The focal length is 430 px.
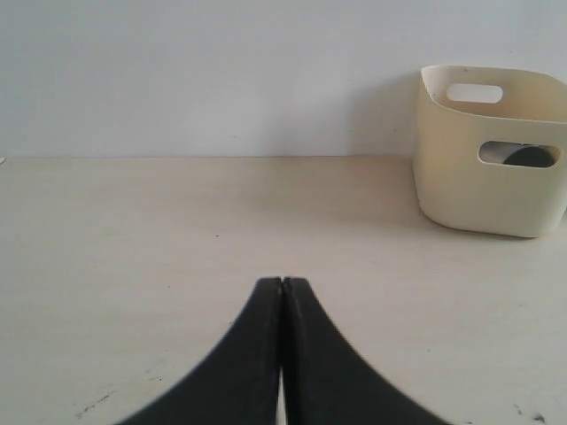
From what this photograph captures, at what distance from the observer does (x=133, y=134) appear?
0.67 m

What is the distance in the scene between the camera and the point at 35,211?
54.0cm

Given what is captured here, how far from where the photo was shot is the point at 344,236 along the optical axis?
0.50 metres

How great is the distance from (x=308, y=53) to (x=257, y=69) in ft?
0.25

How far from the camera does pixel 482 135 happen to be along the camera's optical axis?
0.45 meters

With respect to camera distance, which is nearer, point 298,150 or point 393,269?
point 393,269

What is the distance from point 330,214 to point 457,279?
16.8 cm

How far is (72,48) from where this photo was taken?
59.8 cm

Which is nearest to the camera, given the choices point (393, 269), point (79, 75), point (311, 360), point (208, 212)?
point (311, 360)

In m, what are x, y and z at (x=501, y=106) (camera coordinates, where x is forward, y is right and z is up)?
(0.659, 0.329, 0.129)

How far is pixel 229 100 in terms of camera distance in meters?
0.65

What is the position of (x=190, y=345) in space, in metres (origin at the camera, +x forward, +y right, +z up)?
(0.360, -0.075, -0.126)

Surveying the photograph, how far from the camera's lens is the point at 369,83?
0.65 m

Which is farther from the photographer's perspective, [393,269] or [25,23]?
[25,23]

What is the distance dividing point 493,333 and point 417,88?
391 mm

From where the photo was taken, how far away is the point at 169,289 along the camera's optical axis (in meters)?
0.42

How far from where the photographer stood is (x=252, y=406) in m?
0.06

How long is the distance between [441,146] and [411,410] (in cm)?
45.7

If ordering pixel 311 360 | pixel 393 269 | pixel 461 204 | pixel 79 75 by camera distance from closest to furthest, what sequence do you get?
1. pixel 311 360
2. pixel 393 269
3. pixel 461 204
4. pixel 79 75

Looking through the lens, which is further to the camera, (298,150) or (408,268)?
(298,150)

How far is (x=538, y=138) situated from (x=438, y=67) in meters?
0.24

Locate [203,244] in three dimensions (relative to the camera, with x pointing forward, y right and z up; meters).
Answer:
(0.485, -0.087, -0.058)

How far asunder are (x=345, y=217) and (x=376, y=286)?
5.08 inches
